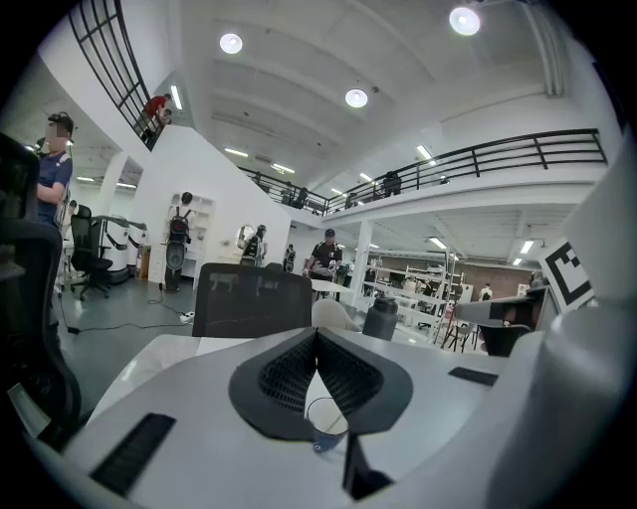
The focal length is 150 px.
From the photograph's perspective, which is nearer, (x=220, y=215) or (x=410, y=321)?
(x=220, y=215)

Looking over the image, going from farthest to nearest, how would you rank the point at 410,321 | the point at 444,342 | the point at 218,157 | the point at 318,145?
the point at 318,145
the point at 410,321
the point at 218,157
the point at 444,342

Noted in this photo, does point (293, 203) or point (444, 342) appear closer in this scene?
point (444, 342)

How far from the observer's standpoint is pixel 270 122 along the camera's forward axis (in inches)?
170.35

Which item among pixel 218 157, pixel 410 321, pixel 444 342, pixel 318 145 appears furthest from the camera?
pixel 318 145

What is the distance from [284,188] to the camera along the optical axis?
4.947m

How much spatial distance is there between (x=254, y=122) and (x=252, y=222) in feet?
14.871

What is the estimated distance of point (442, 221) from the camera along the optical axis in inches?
102.95

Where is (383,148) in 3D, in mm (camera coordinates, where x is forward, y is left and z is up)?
(3865, -2112, 3371)

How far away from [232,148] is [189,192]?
204.23 inches

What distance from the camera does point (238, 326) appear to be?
0.457 metres

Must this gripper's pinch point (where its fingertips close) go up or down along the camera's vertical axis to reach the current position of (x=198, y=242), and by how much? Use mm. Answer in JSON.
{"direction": "up", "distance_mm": 344}

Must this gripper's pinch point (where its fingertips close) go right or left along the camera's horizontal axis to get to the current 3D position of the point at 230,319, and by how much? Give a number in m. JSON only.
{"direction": "left", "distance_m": 0.300}

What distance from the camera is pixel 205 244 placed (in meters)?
2.663

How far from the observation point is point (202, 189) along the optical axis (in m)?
2.540

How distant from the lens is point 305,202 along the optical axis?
533.2 centimetres

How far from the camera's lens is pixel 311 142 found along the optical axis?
202.08 inches

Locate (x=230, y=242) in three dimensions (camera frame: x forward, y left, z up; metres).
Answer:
(2.929, 1.808, 0.304)

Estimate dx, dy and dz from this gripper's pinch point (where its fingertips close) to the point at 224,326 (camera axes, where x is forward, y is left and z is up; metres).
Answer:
(0.323, 0.315, -0.183)

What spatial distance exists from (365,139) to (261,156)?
4.849 metres

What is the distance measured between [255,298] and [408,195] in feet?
10.121

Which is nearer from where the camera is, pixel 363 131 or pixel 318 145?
pixel 363 131

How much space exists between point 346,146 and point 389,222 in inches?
142.50

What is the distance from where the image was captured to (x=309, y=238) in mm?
5683

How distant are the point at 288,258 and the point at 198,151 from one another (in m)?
4.100

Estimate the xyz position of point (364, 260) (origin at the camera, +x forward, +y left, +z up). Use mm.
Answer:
(3476, -1163, -110)

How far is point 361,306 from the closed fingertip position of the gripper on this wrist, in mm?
3999
